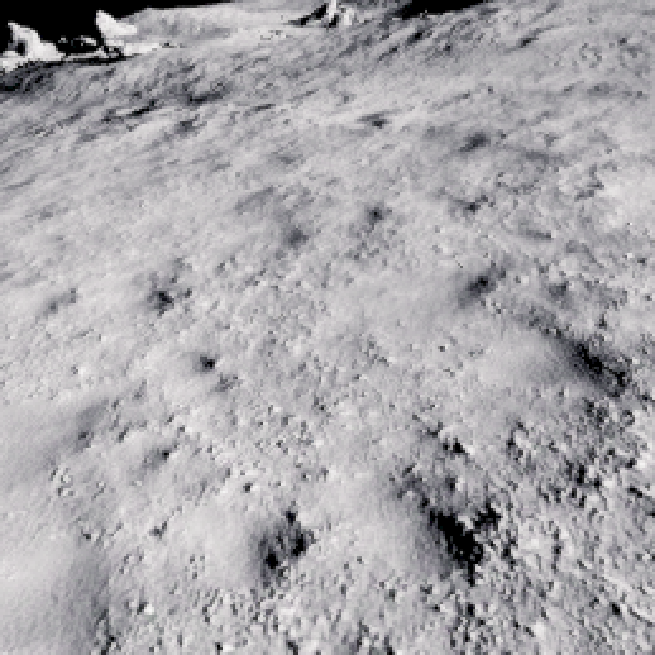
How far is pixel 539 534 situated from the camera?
5.07 metres

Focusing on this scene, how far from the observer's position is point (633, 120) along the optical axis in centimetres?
1303

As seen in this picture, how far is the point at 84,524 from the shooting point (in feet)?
17.2

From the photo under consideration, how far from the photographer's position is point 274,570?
4938 millimetres

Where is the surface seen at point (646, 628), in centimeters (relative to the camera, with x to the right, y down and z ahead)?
(156, 149, 446)

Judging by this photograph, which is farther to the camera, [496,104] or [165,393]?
[496,104]

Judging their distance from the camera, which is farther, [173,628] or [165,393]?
[165,393]

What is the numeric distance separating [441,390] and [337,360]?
98cm

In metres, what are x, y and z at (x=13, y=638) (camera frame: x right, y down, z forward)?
(-1.77, 1.73, 4.49)

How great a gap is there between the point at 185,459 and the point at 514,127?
987 centimetres

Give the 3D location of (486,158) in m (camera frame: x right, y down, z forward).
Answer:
(2.25, -2.51, 12.01)

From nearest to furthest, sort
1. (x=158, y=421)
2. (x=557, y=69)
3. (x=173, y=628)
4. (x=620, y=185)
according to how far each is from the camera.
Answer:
(x=173, y=628) < (x=158, y=421) < (x=620, y=185) < (x=557, y=69)

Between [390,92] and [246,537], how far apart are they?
1603cm

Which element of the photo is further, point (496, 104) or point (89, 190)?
point (496, 104)

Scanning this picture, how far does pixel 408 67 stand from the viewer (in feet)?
74.5

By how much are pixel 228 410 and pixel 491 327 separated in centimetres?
244

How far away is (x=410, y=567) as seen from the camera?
16.1 feet

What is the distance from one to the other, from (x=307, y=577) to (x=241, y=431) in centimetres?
154

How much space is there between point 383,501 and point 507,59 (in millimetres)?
17526

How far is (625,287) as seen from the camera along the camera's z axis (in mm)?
7796

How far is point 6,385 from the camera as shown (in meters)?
6.69

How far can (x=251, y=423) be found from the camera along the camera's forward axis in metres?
6.25

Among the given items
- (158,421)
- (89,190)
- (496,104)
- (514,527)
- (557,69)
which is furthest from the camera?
(557,69)
